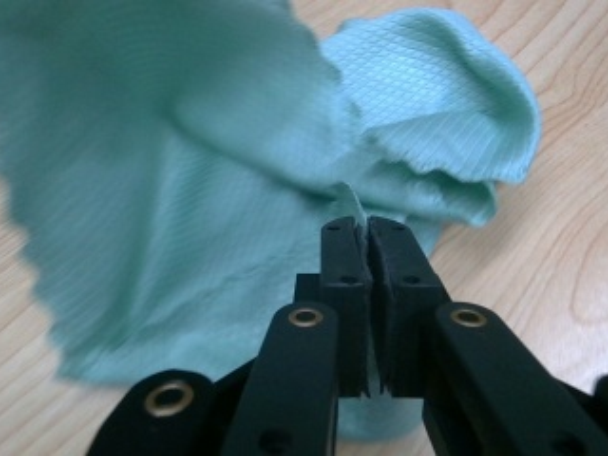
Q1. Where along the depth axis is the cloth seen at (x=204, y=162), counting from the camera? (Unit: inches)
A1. It's roughly 5.6 inches from the lens.

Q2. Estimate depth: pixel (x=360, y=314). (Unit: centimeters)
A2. Somewhere near 7.9 centimeters.

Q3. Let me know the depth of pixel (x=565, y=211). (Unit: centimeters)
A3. Pixel (x=565, y=211) sits about 13.8 centimeters away.

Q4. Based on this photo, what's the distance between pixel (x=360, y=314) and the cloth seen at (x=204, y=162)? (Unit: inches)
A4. Roughly 3.4 inches.

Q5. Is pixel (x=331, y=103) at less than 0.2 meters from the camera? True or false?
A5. True

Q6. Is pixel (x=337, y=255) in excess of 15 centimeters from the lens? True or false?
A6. False

